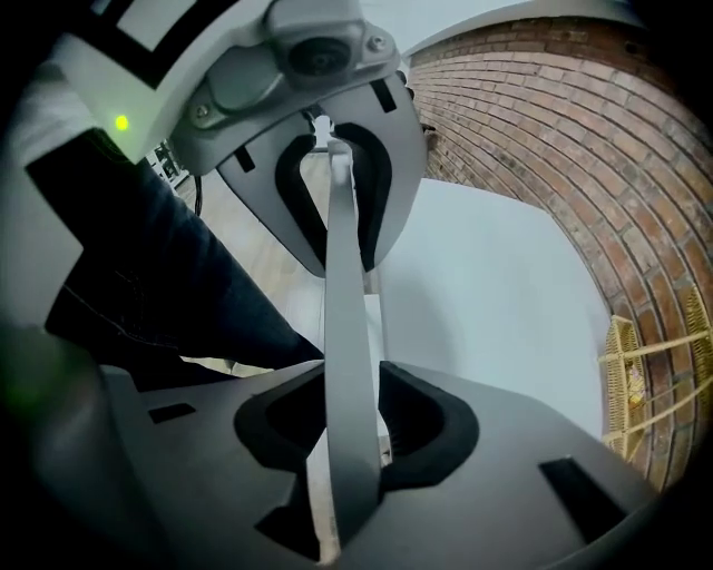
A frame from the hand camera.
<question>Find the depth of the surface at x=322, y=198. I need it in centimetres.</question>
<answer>Roughly 149.3 centimetres from the viewpoint.</answer>
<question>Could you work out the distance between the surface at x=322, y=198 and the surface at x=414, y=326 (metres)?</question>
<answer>Just about 1.625 metres.</answer>
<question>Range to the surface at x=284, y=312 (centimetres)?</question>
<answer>90.9 centimetres from the camera.</answer>
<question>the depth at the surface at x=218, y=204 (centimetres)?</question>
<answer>Maybe 144.7 centimetres.</answer>
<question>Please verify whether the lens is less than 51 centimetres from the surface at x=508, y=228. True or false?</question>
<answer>true</answer>
